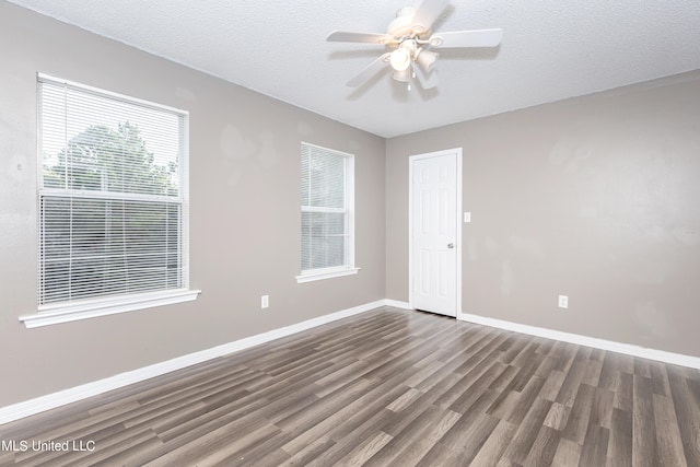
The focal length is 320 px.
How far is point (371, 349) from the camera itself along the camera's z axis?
3.10 metres

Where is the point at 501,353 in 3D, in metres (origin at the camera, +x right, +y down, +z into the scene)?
(1.42, 1.13, 3.03)

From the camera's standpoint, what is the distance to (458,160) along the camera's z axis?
13.6 ft

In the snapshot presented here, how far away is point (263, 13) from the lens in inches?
81.2

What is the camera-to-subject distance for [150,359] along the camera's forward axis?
252 centimetres

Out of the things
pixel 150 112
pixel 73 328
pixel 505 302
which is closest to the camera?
pixel 73 328

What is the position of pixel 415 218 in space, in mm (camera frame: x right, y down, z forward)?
(927, -218, 4602)

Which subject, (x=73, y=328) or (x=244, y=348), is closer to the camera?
(x=73, y=328)

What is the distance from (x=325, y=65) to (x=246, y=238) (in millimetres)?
1736

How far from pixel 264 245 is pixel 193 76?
1.64 metres

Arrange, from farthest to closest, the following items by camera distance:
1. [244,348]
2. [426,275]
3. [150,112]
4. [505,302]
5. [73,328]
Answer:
[426,275] > [505,302] > [244,348] > [150,112] > [73,328]

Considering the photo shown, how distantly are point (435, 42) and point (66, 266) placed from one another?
2.78 metres

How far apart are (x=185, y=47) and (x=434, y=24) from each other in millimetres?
1845

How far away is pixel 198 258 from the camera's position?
282 centimetres

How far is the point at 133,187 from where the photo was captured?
250 cm

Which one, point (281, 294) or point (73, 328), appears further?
point (281, 294)

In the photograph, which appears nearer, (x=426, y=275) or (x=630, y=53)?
(x=630, y=53)

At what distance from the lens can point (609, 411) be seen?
2084mm

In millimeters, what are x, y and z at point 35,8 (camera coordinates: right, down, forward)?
(-1971, -1413, 2025)

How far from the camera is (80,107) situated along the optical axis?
2.26 m

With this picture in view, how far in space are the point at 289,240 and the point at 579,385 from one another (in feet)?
9.39

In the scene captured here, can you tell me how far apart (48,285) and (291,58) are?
7.78 ft

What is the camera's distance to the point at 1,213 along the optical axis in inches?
76.9
